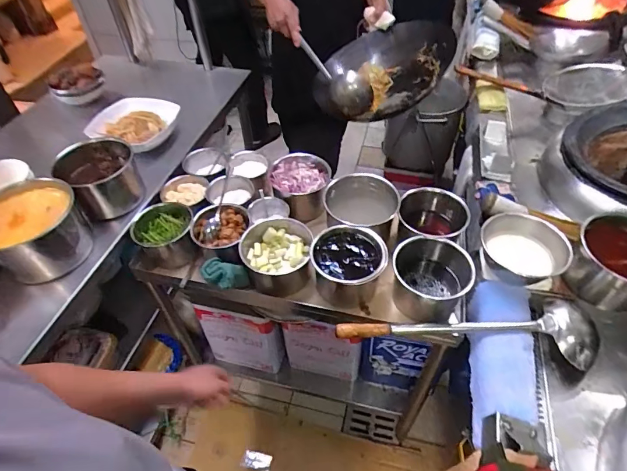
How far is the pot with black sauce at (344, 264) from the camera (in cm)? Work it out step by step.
Opposite edges: (347, 225), (347, 308)
Real size: about 17.8 cm
Size in pixels = 308 - 225 = 83 px
Focal length: about 400 px
Distance = focal length * real size / size in pixels = 400 * 17.8 / 83 = 85.8 cm
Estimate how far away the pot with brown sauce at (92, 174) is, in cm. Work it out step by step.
Opposite edges: (51, 176), (131, 149)
Real size: about 20.1 cm
Size in pixels = sqrt((131 - 51)^2 + (176 - 149)^2) = 84 px
Distance = focal length * real size / size in pixels = 400 * 20.1 / 84 = 95.7 cm
